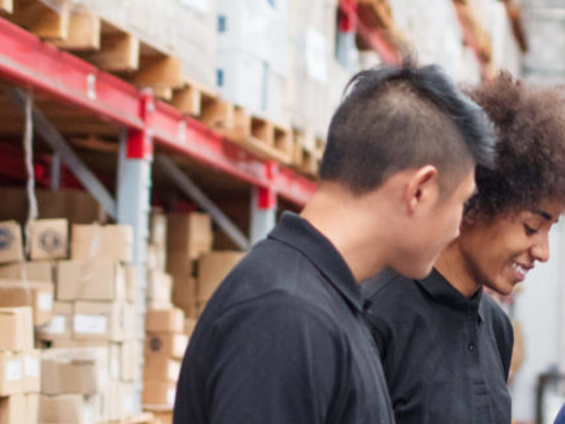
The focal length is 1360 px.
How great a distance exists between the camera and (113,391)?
16.4 ft

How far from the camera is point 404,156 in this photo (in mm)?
2053

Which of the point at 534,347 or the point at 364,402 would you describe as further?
the point at 534,347

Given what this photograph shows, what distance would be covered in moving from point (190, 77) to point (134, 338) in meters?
1.01

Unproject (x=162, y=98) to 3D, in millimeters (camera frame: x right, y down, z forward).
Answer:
(-444, -427, 5263)

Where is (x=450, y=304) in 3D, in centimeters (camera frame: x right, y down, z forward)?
(31, 17, 251)

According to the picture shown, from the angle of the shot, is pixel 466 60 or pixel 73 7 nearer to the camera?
pixel 73 7

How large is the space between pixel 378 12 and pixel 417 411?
6.13 m

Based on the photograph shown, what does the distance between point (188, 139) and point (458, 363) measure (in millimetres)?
3298

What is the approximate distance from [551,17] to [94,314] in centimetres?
1612

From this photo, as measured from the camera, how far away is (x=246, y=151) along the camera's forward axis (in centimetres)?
646

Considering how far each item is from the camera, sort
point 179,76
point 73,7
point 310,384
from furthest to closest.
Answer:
point 179,76 → point 73,7 → point 310,384

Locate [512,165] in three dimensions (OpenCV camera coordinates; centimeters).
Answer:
(44, -9, 260)

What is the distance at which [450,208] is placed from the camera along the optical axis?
210 centimetres

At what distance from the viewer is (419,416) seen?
7.86 feet

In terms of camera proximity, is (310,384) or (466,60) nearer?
(310,384)

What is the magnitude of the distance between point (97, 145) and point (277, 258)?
4.73 metres

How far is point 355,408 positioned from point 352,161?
0.40 m

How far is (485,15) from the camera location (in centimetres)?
1337

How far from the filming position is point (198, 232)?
6.76 metres

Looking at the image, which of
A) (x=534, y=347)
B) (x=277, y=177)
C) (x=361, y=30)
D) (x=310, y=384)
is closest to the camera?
(x=310, y=384)

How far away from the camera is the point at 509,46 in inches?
683

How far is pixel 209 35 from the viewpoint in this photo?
5506 mm
